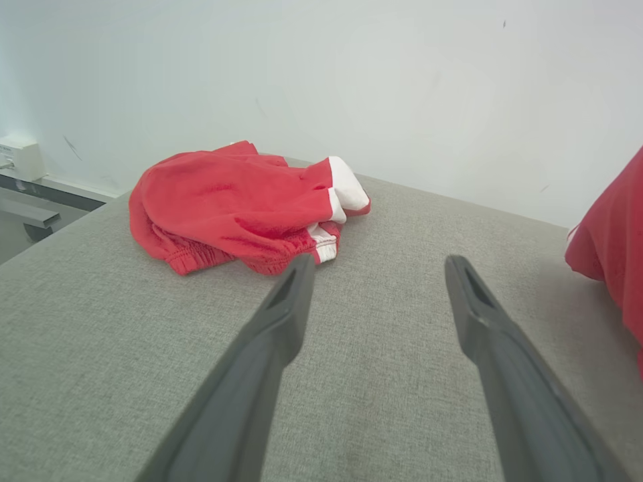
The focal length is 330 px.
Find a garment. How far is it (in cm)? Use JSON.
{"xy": [250, 219], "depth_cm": 23.0}
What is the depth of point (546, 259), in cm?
35.9
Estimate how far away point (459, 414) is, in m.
0.20
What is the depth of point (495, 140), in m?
0.60
